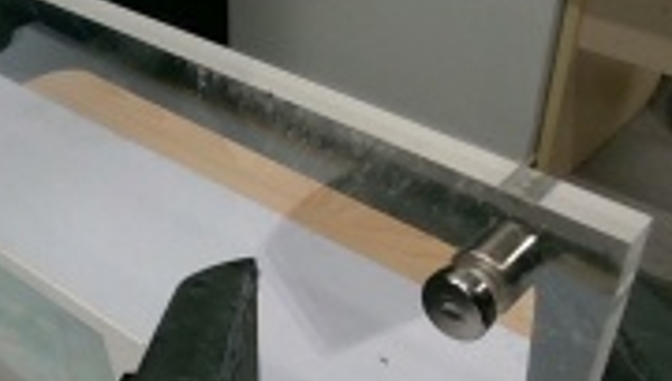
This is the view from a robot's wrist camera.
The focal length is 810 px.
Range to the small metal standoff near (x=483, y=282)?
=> 7.6 cm.
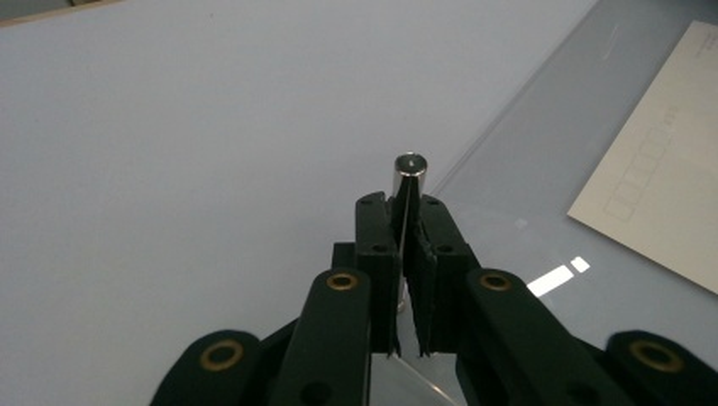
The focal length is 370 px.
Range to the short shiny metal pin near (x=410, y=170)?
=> 8.6 cm.
